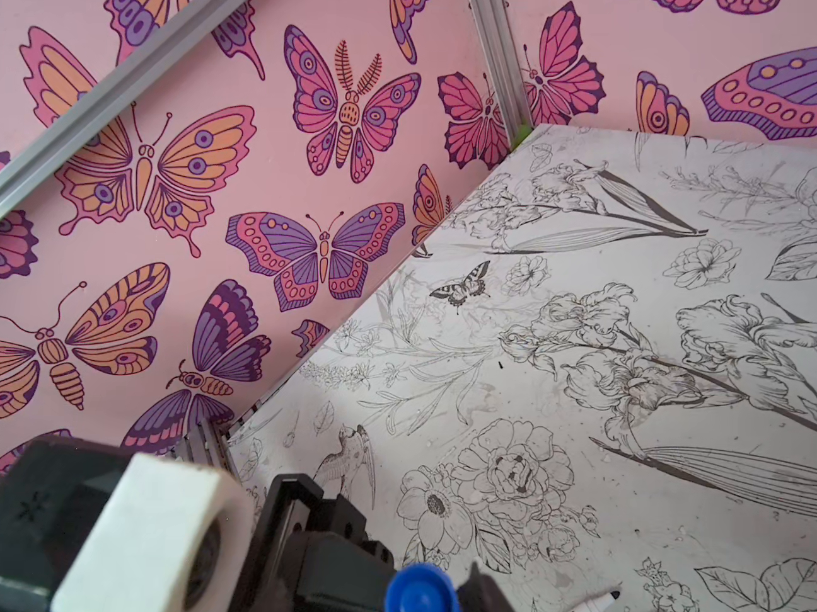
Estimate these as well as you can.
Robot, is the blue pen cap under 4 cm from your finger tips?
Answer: yes
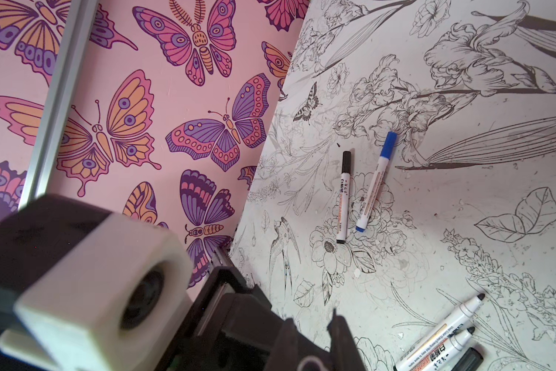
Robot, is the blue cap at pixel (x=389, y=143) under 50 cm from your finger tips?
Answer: yes
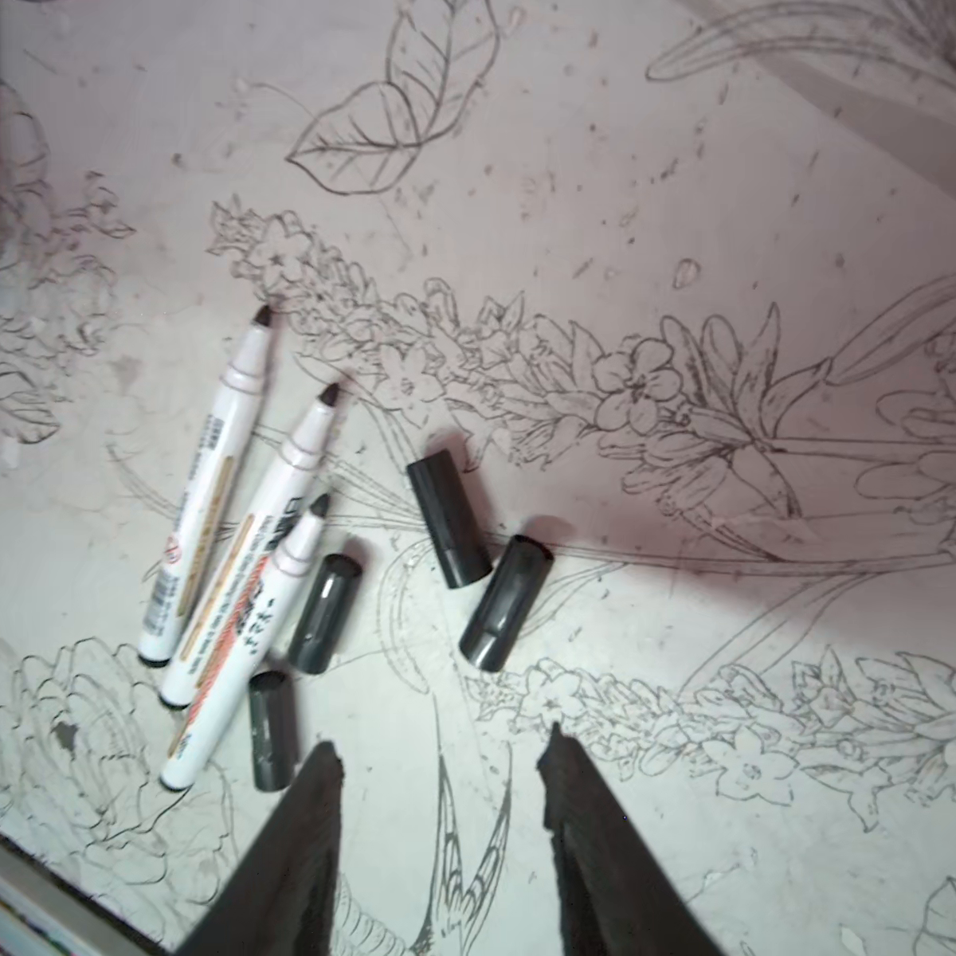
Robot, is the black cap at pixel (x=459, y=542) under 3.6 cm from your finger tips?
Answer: no
